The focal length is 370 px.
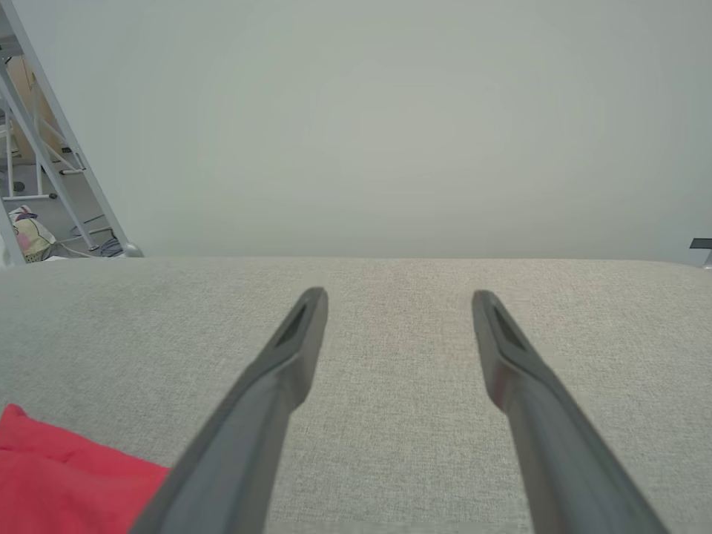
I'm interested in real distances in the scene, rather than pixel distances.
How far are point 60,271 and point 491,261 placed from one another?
607 mm

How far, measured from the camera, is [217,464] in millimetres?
62

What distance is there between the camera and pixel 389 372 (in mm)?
304

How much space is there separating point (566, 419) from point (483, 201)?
590 mm

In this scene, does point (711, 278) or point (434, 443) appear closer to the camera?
point (434, 443)

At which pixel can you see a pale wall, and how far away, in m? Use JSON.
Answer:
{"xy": [388, 126], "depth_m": 0.576}

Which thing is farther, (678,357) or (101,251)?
(101,251)

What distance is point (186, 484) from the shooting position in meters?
0.06

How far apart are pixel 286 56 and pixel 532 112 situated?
0.38 metres

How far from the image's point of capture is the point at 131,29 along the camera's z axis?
0.59 m

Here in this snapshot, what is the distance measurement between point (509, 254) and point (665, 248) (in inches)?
10.25

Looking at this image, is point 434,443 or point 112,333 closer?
point 434,443

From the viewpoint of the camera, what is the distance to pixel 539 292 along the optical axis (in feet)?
1.23

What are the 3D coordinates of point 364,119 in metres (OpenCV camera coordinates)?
(0.014, -0.235, 0.580)

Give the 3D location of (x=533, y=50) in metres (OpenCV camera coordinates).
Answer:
(0.239, -0.293, 0.467)

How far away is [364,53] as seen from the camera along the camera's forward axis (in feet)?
1.72

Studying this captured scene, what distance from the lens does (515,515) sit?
206 millimetres

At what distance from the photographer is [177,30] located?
573 mm
